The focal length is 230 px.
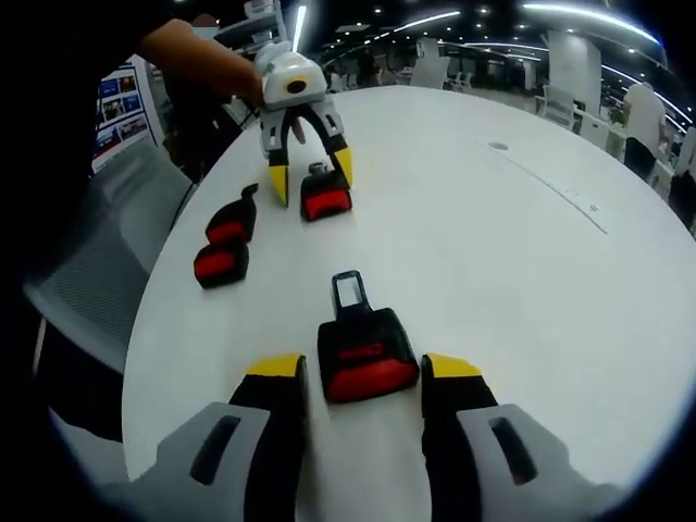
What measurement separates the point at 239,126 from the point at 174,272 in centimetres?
103.0

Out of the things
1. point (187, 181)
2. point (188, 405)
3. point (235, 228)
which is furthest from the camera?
point (187, 181)

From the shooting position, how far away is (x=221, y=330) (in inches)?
6.46

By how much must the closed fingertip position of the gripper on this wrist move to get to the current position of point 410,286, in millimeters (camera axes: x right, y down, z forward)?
(38, -40, 46)

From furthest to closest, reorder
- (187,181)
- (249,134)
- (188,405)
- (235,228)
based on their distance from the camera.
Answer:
(249,134), (187,181), (235,228), (188,405)

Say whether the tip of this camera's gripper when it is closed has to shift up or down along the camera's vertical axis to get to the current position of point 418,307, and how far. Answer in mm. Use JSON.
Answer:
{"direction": "up", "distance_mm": 27}

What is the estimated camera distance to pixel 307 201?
8.84 inches

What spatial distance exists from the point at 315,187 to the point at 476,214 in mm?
174

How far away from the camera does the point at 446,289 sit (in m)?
0.164

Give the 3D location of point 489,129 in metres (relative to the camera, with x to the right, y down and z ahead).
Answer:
(0.333, -0.317, 0.433)

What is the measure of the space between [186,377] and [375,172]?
33.7 cm

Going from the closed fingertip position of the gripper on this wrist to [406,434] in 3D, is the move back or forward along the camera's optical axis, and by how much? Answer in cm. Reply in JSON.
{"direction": "back", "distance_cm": 2.7}

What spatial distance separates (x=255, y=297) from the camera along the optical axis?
0.185 m

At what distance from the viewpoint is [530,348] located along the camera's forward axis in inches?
4.55

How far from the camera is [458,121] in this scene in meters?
0.495

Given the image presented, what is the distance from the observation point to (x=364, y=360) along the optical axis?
10.2 cm

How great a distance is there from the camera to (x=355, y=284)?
0.509ft

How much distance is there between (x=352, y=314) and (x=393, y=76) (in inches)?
204.88

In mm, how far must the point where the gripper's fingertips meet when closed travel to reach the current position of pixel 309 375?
37

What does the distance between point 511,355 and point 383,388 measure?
9.1 cm

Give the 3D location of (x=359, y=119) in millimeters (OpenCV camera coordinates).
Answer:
(13, -408, 588)

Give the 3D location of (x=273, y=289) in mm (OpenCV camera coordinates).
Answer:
(-70, 27, 189)

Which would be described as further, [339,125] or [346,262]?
[339,125]

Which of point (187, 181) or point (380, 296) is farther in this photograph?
point (187, 181)

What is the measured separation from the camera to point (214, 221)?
21.9 centimetres

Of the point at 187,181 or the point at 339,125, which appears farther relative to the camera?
the point at 187,181

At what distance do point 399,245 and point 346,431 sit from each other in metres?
0.156
